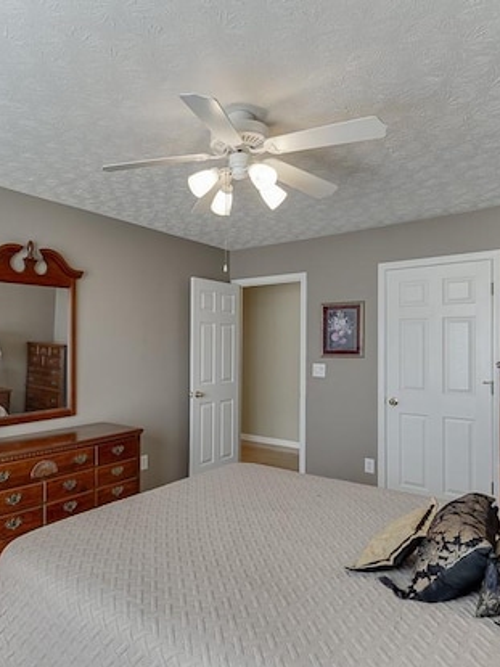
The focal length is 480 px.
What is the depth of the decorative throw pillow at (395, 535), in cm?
153.5
